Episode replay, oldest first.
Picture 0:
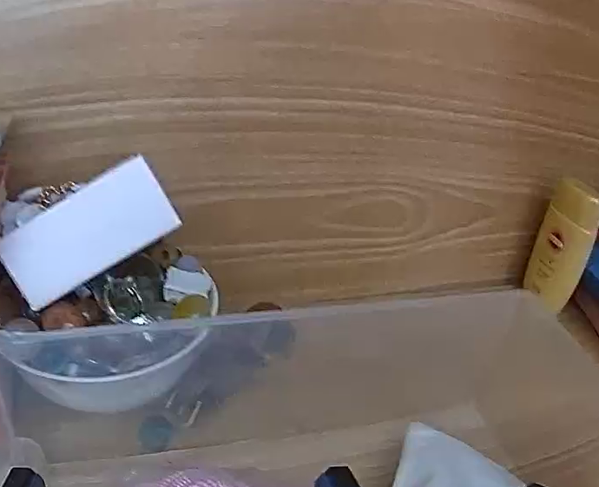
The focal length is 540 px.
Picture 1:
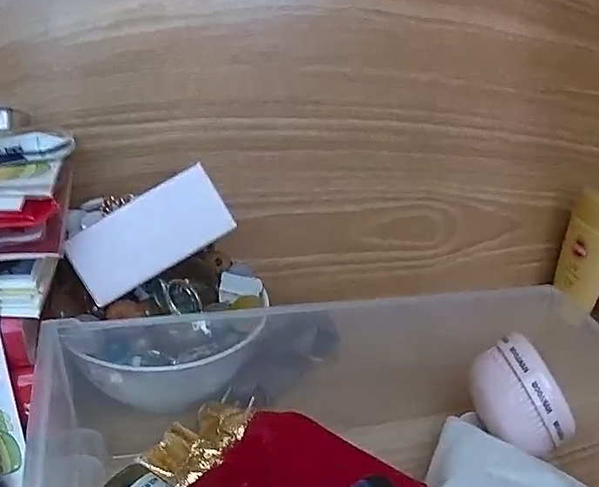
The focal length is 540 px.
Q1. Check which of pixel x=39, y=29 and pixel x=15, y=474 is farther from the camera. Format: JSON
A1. {"answer": "pixel x=39, y=29"}

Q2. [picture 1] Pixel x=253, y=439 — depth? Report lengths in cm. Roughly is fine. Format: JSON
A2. {"answer_cm": 17}

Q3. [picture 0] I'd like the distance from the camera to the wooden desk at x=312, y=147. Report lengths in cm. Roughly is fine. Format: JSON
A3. {"answer_cm": 29}

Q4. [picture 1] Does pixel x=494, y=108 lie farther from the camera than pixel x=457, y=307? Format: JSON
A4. {"answer": true}

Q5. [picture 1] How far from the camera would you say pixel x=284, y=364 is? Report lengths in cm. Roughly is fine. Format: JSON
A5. {"answer_cm": 22}

